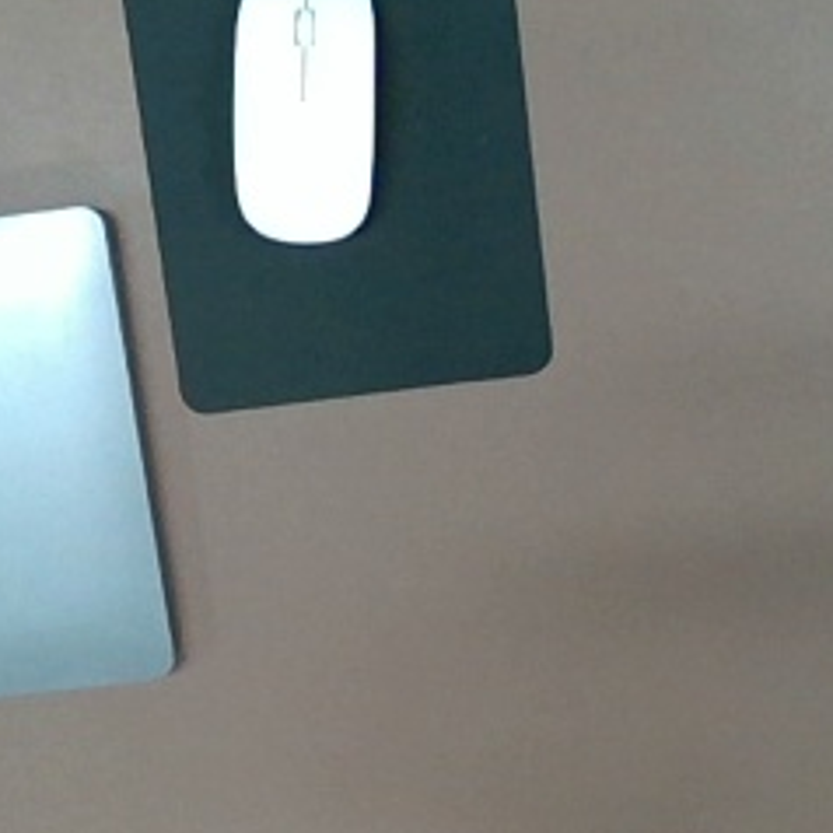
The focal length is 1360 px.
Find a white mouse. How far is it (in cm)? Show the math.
Location: (306, 61)
Edges: (236, 105), (372, 105)
Size in pixels = 372 - 236 = 136 px
Actual size ≈ 5.6 cm
Distance = focal length · actual size / size in pixels = 1360 · 5.6 / 136 = 56.0 cm
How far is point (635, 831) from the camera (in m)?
0.636
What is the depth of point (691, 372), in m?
0.596
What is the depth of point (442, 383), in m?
0.599
